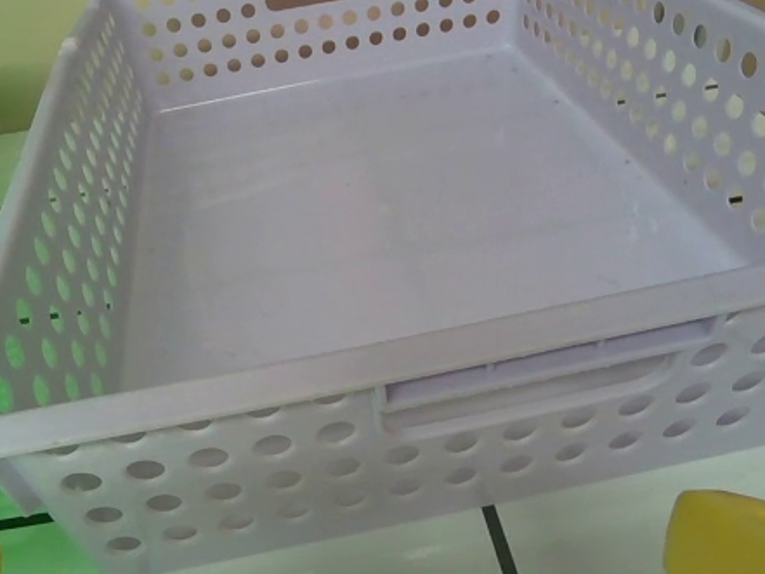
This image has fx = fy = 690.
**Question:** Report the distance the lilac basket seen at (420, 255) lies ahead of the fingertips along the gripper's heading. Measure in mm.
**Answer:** 190 millimeters

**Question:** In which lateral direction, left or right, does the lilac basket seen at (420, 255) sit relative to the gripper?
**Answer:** right

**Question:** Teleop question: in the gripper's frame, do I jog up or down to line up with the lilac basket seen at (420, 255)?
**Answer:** down

